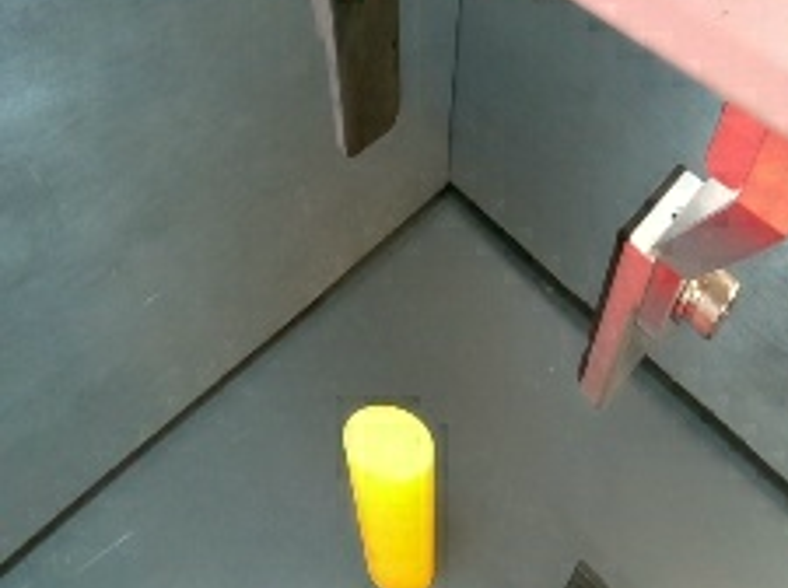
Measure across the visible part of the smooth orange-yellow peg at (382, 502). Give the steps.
Physical span ~ 3.1 cm
Endpoints: (355, 502), (432, 502)
Span in the image = 432 - 355 = 77 px
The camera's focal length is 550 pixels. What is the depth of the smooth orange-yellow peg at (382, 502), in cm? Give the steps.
Depth = focal length * physical span / span in the image = 550 * 3.1 / 77 = 22.1 cm
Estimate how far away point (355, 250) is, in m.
0.374
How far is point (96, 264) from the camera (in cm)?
29.3
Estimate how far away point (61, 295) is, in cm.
28.6
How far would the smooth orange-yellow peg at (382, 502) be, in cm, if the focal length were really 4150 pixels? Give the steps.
Depth = focal length * physical span / span in the image = 4150 * 3.1 / 77 = 167.1 cm
